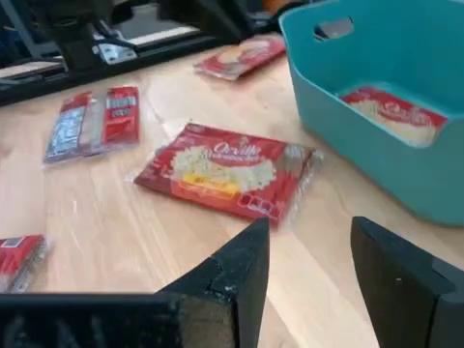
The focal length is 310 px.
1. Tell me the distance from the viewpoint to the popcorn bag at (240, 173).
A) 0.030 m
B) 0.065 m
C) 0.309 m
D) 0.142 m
C
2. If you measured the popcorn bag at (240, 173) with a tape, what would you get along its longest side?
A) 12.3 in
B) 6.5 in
B
